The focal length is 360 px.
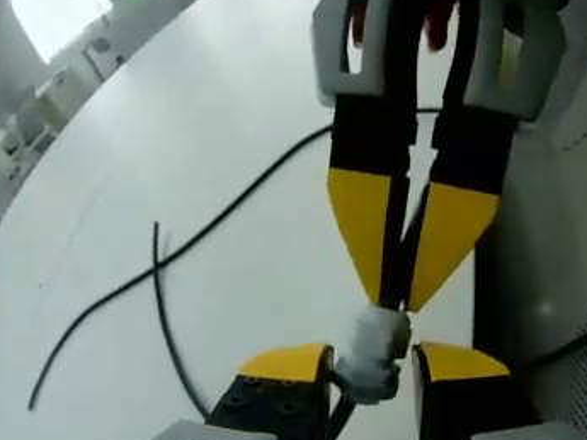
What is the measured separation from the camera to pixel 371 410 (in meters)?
0.204

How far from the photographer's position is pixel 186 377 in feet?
0.900

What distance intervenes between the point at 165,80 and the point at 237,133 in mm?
428

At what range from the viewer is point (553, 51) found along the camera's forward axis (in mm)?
69

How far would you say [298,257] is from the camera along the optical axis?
30.1 cm

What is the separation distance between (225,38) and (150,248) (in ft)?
1.991

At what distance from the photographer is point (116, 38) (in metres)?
1.235

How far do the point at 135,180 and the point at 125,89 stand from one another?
55.1cm

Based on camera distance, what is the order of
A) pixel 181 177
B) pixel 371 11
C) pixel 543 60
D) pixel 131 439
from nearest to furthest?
pixel 543 60 → pixel 371 11 → pixel 131 439 → pixel 181 177

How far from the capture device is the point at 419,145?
318 mm

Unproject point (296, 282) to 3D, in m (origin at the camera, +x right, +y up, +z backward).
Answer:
(0.002, -0.050, -0.286)

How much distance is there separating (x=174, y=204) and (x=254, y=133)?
0.440 feet

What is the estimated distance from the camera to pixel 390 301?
0.114 meters

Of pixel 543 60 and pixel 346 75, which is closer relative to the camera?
pixel 543 60

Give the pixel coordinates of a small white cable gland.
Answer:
[371, 359]

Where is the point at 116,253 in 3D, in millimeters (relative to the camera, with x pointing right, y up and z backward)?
(-228, -47, -421)

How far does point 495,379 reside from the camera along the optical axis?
0.249ft

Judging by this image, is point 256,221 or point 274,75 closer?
point 256,221
